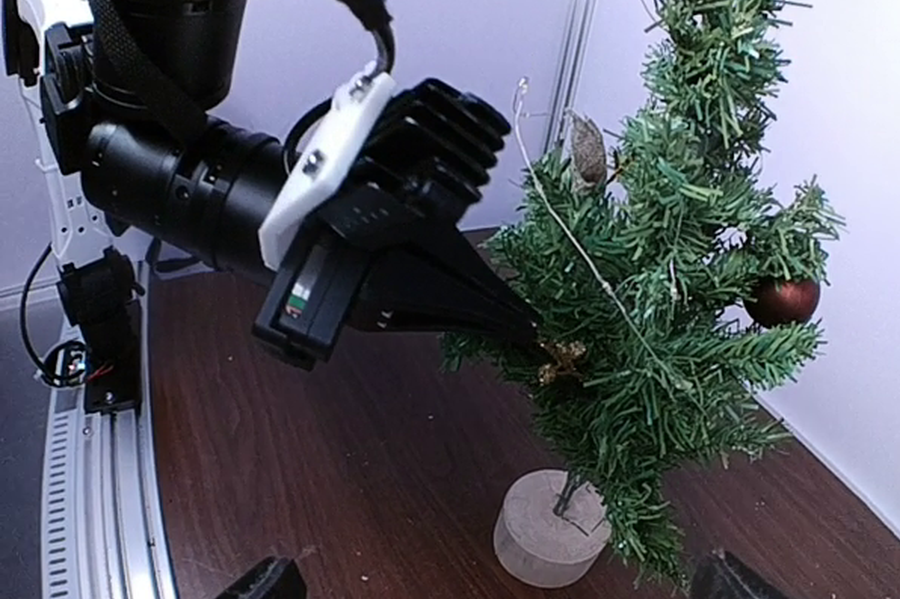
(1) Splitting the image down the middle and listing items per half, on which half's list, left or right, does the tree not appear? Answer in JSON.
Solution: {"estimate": "left"}
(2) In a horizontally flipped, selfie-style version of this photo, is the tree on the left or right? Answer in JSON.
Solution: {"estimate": "left"}
